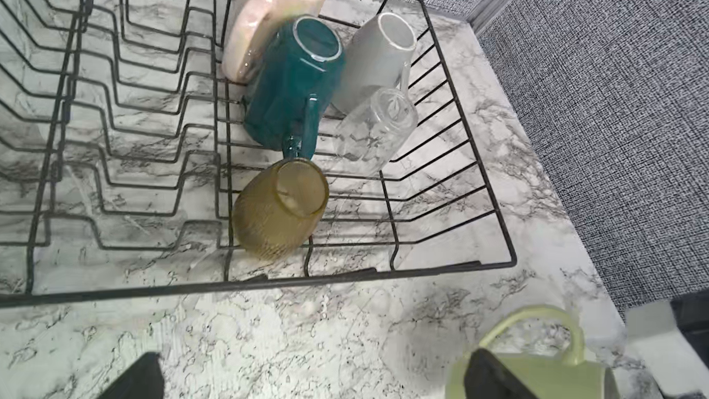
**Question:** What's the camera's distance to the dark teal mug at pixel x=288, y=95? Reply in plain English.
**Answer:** Looks like 307 millimetres.

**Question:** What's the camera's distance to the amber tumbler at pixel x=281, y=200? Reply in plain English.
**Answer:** Looks like 258 millimetres.

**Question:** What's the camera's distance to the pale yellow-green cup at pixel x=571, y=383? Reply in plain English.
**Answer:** Looks like 228 millimetres.

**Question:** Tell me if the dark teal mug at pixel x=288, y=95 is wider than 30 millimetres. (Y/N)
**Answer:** Y

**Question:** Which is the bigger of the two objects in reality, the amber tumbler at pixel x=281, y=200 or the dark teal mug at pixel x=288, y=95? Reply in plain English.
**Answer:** The dark teal mug comes out bigger.

